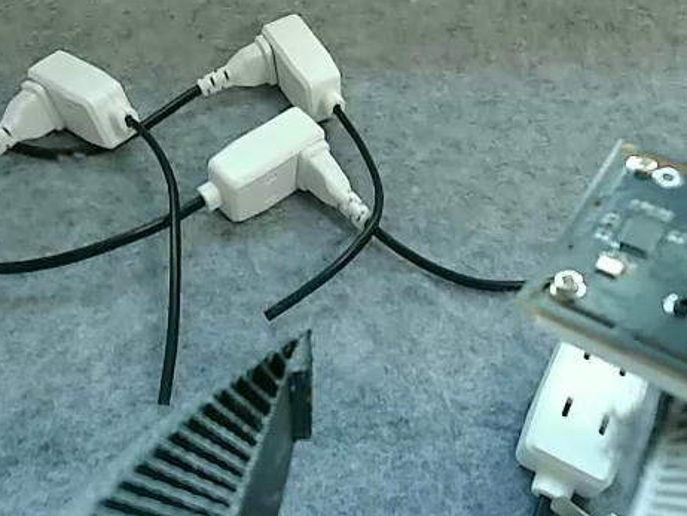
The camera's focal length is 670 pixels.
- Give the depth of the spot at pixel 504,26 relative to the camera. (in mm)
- 367 mm.
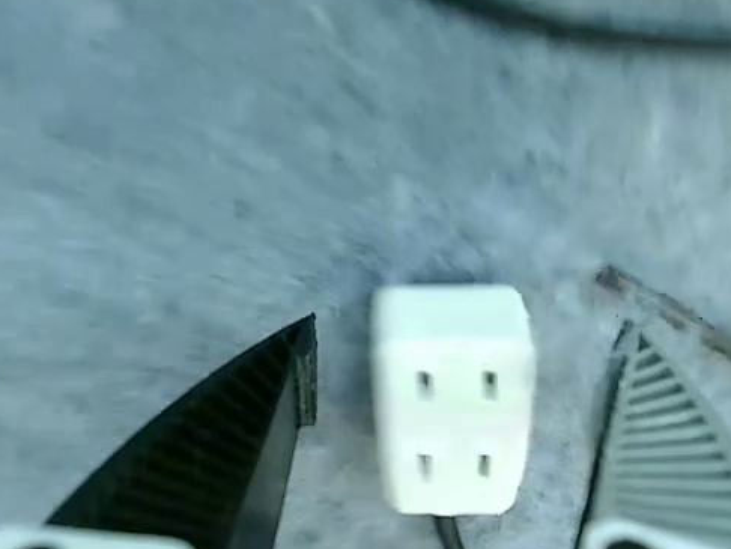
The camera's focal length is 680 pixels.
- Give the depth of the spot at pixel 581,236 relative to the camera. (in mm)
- 141 mm.
